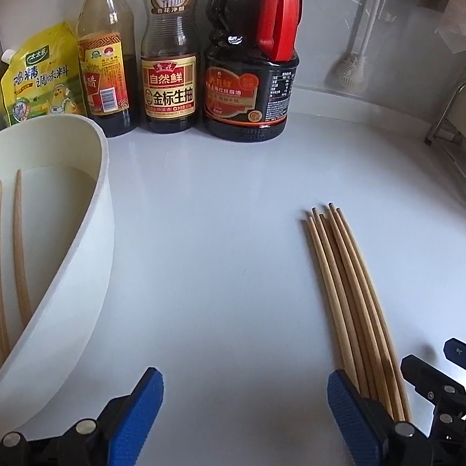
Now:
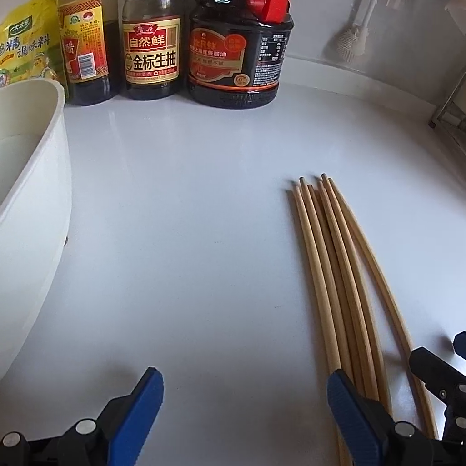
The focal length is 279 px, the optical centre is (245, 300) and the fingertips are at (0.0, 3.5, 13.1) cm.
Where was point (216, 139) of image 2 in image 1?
[235, 173]
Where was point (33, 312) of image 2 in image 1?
[85, 337]
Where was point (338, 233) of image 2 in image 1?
[348, 258]
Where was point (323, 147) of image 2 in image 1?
[329, 176]
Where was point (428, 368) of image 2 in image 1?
[417, 372]
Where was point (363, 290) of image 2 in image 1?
[370, 305]
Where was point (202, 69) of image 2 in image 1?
[218, 106]
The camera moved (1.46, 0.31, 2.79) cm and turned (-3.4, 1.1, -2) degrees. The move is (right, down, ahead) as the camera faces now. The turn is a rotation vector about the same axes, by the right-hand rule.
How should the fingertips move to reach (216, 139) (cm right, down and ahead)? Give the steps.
Match in image 1: (235, 173)
Lens distortion: too large to triangulate
Depth by eye ≈ 21.1 cm
Right of the camera ≈ -2.5 cm
Down from the camera ≈ -13.9 cm
From the fingertips = (right, down, depth) − fingertips = (-2.5, -13.9, 21.1) − (0.0, 3.5, 13.1) = (-2.5, -17.4, 8.0) cm
Between the fingers? no
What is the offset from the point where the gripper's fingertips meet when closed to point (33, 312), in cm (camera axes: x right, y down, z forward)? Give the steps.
Match in image 1: (85, 337)
Lens distortion: too large to triangulate
Depth by eye ≈ 11.8 cm
Right of the camera ≈ -11.5 cm
Down from the camera ≈ 0.6 cm
From the fingertips = (right, down, depth) − fingertips = (-11.5, 0.6, 11.8) − (0.0, 3.5, 13.1) = (-11.5, -2.9, -1.3) cm
Between the fingers? no
